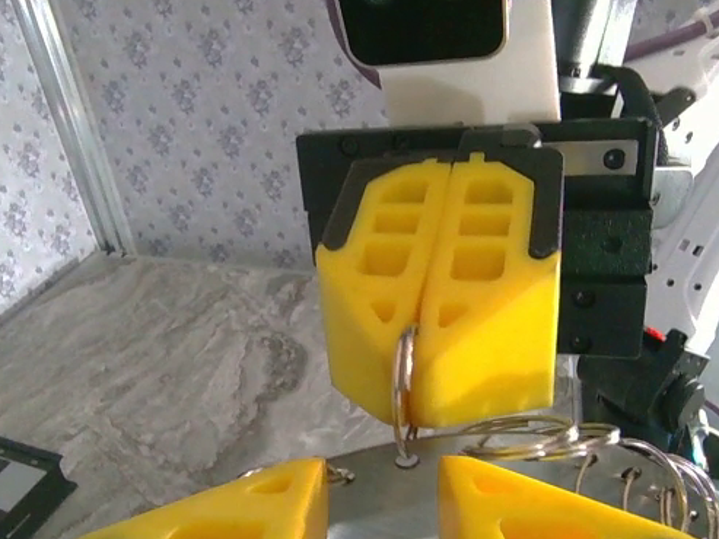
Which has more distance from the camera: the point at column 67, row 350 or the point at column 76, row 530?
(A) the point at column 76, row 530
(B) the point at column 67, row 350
B
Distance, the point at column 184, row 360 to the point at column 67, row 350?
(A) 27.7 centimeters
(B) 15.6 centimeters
B
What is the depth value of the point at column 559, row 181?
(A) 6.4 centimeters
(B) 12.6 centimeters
B
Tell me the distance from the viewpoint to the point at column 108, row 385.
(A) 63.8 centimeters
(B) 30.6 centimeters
A
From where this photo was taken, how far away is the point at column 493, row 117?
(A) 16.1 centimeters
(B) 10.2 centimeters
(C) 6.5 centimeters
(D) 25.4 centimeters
A
